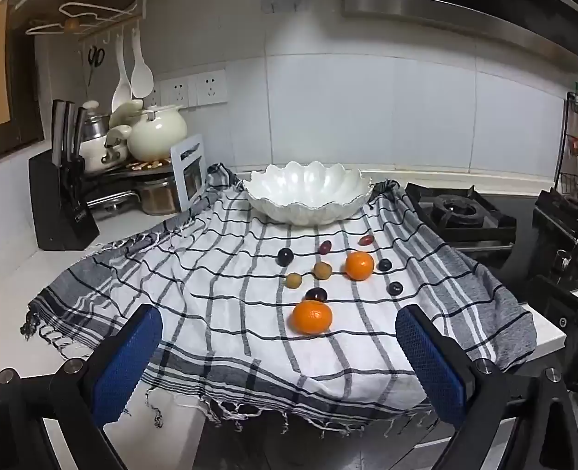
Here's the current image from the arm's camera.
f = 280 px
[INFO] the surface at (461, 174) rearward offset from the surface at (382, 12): 0.244 m
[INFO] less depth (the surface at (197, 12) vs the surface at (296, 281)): the surface at (296, 281)
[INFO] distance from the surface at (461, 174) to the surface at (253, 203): 0.613 m
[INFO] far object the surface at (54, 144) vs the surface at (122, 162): the surface at (122, 162)
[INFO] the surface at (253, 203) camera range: 0.562 m
